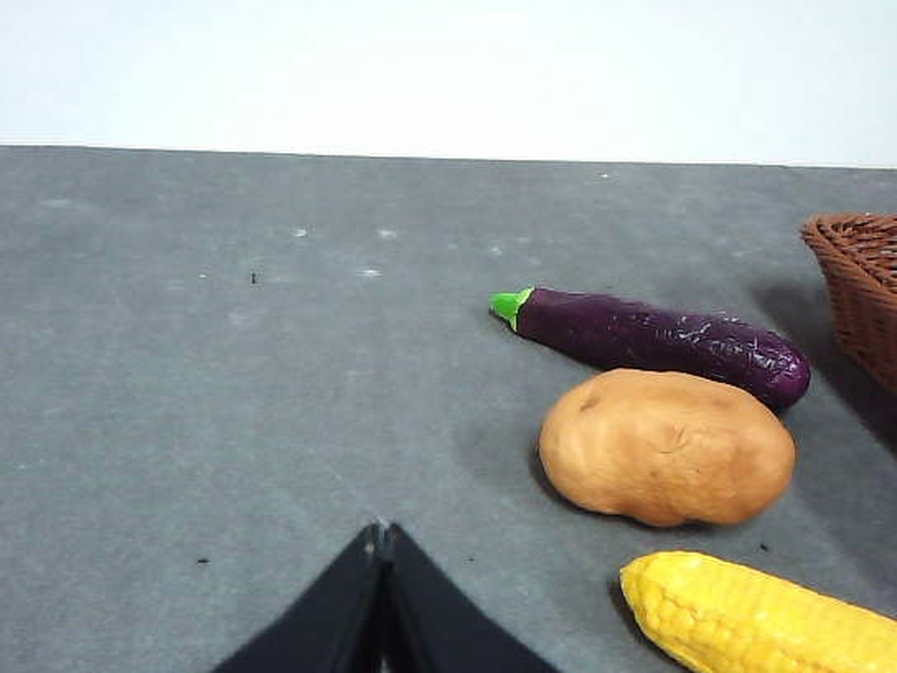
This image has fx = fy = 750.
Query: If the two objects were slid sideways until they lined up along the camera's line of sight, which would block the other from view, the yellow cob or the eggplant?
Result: the yellow cob
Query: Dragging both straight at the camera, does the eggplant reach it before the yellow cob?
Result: no
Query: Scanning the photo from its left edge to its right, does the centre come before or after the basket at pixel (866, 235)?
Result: before
